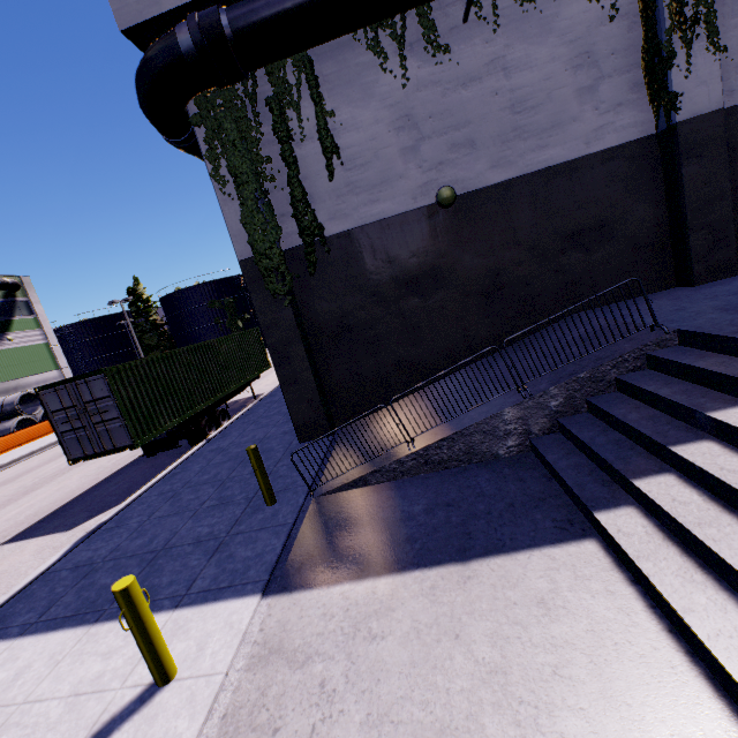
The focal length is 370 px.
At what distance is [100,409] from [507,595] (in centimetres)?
1111

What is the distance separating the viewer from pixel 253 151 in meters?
8.44

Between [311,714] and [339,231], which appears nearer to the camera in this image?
[311,714]

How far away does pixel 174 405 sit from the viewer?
41.0 ft

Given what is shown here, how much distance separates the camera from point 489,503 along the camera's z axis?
5.29m

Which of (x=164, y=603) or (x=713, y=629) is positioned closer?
(x=713, y=629)

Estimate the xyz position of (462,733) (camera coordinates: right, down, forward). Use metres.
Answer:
(0.70, 2.71, 2.74)

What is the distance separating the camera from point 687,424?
4.53 m

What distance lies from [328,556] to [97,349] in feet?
229

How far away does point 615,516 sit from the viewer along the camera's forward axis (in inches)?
161

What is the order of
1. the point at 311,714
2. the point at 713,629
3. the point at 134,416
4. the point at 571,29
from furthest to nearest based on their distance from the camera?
the point at 134,416, the point at 571,29, the point at 311,714, the point at 713,629

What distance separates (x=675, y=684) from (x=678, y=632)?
0.45 m

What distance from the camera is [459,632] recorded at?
352 cm

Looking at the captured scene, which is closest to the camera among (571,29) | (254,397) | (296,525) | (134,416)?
(296,525)

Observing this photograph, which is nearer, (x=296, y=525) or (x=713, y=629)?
(x=713, y=629)

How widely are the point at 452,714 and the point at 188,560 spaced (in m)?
4.70

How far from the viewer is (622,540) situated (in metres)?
3.74

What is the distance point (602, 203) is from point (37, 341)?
49.1 meters

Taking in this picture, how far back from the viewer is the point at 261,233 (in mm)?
8672

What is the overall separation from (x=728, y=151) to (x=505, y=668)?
427 inches

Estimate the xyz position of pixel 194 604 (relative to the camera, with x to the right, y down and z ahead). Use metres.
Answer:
(-2.31, 3.12, 4.88)

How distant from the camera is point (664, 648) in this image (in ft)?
9.57

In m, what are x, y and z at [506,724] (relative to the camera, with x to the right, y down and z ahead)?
(1.02, 2.63, 2.72)
